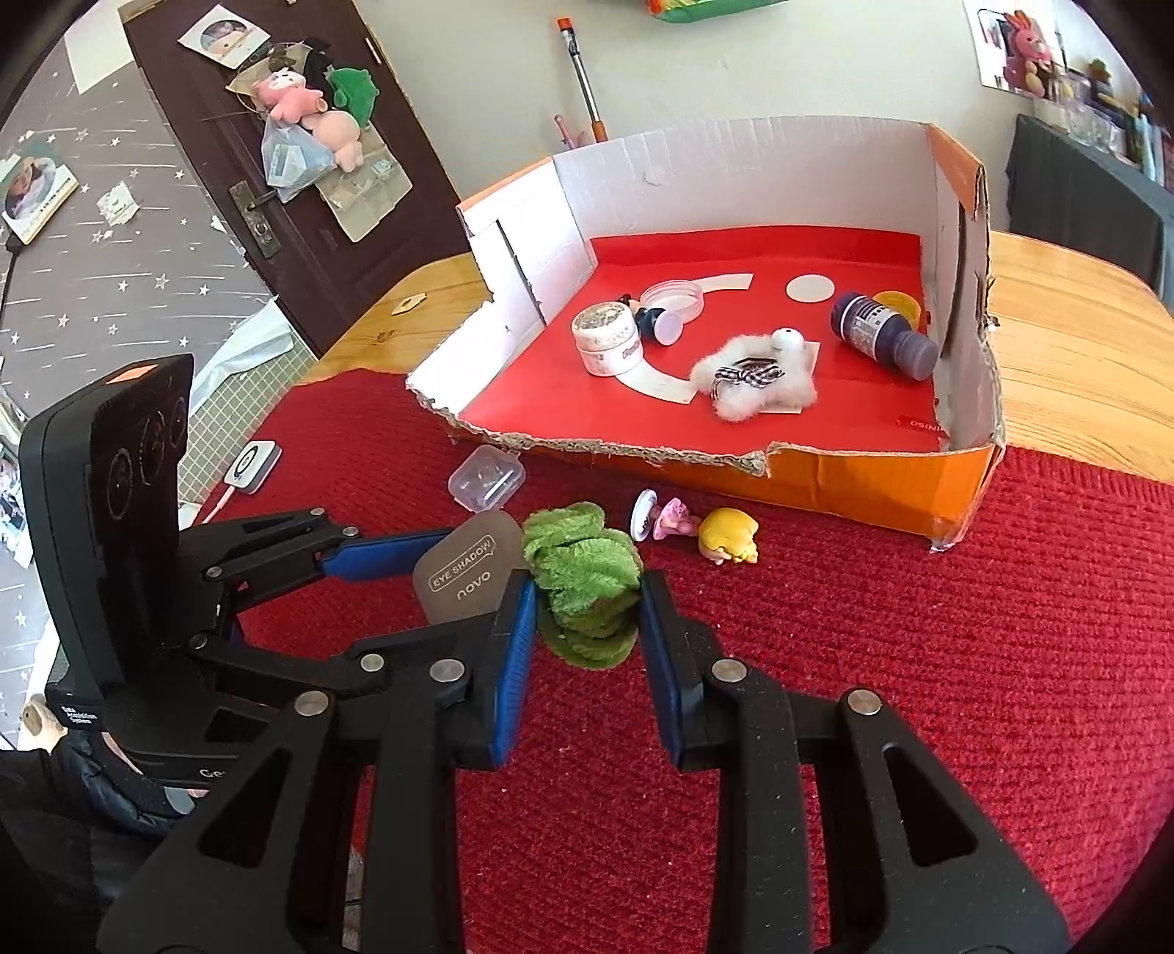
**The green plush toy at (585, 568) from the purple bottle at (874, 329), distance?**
It comes to 17.6 centimeters.

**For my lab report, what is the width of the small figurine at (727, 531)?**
I'd estimate 2.0 centimeters.

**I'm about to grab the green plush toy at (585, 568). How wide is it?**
Around 2.4 centimeters across.

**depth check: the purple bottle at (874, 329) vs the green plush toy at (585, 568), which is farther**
It's the purple bottle.

